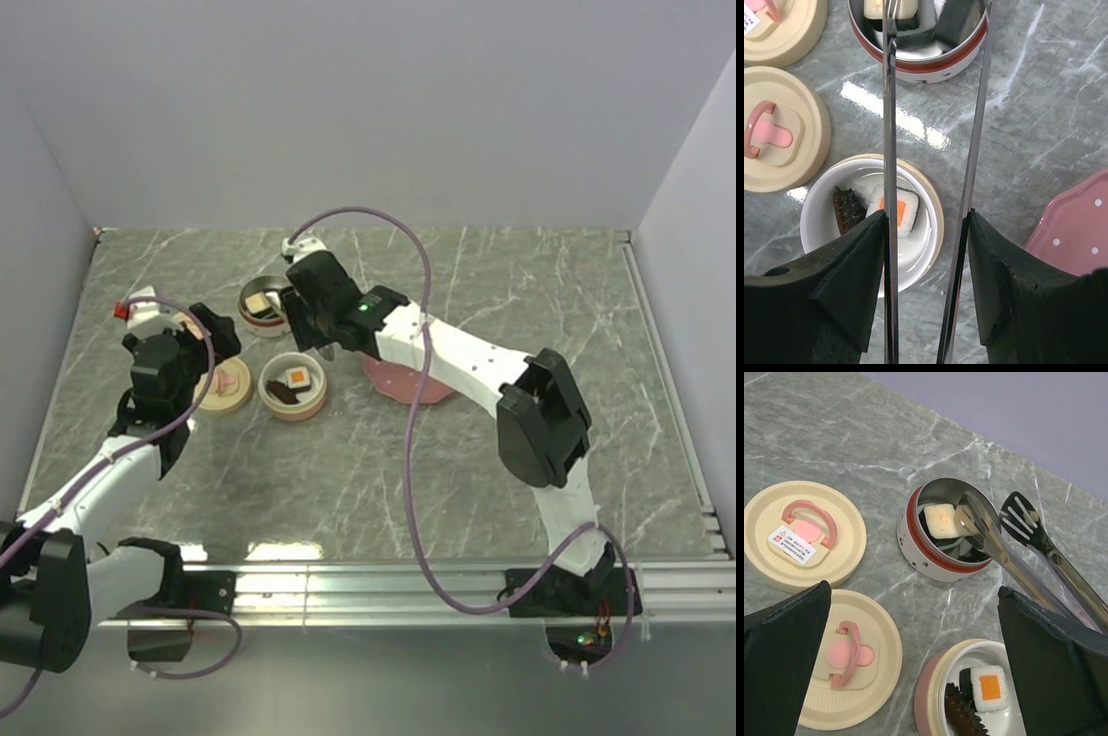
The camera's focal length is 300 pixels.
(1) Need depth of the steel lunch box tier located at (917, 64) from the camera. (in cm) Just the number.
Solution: 22.8
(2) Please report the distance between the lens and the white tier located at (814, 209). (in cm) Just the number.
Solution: 24.2
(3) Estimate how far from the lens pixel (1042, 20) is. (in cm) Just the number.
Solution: 26.7
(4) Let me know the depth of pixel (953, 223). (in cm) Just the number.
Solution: 28.3
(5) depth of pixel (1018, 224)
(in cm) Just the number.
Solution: 27.7
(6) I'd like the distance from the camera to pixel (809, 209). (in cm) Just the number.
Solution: 23.7
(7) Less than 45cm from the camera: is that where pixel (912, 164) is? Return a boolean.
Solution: true
